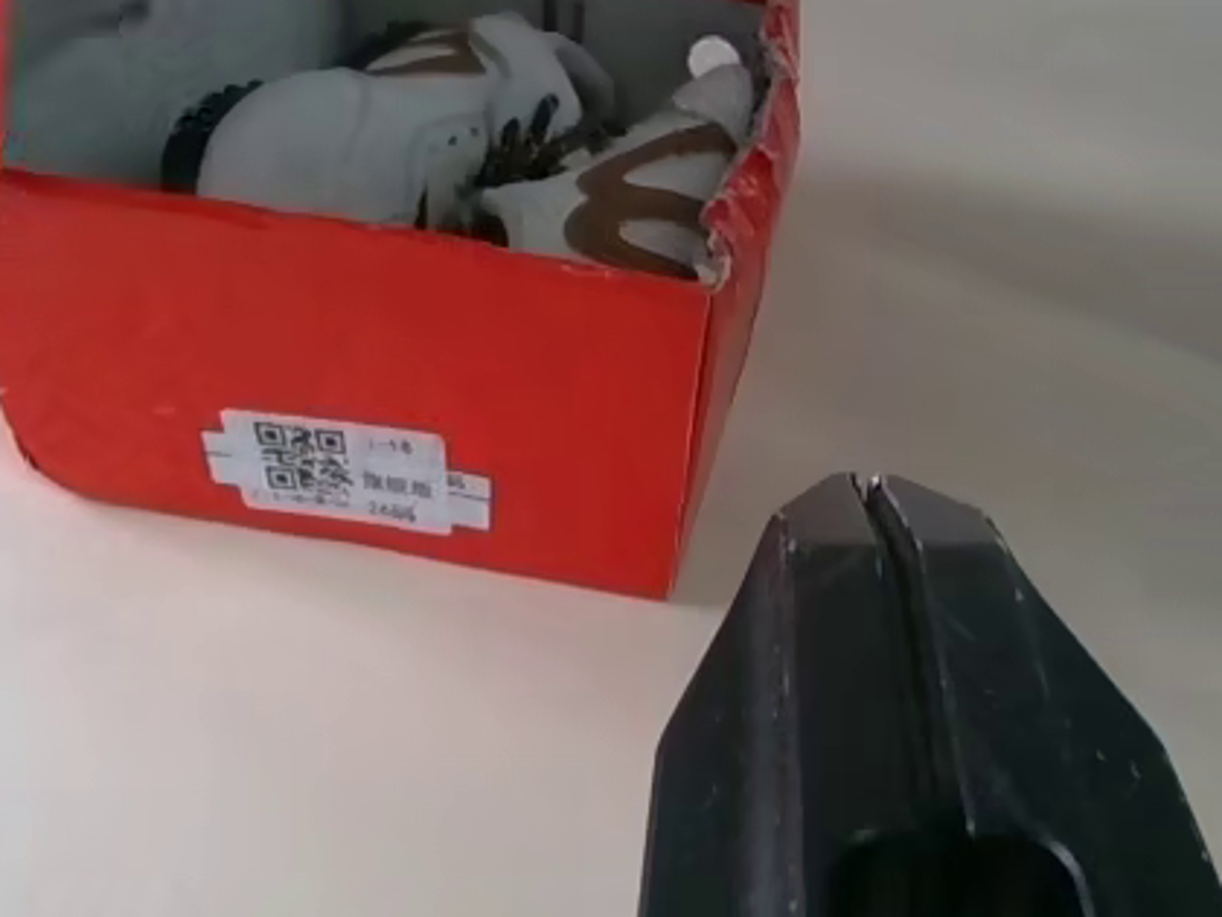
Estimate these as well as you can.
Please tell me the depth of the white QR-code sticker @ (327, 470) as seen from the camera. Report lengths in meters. 0.245m
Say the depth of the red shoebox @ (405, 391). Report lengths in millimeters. 228mm
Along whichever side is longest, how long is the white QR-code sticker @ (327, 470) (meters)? 0.063m
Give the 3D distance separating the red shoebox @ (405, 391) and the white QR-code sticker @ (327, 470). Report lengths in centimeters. 3.3cm
